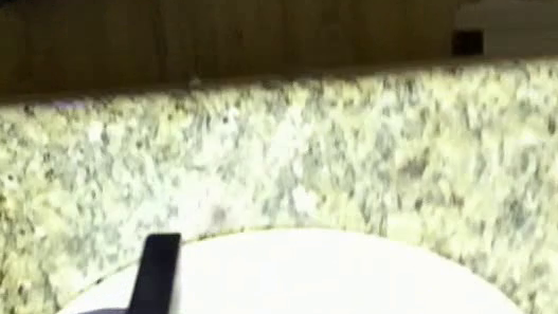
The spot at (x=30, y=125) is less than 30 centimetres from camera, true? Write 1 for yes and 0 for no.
0
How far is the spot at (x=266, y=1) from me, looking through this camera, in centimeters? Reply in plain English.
Roughly 145.1 centimetres.
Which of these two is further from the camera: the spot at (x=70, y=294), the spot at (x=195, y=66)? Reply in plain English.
I'd go with the spot at (x=195, y=66).
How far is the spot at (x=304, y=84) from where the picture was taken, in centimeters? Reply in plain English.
Depth: 49.7 centimetres.
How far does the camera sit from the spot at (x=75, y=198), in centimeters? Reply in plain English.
It's about 48.5 centimetres away.
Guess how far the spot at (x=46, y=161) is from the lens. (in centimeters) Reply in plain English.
Around 48.0 centimetres.
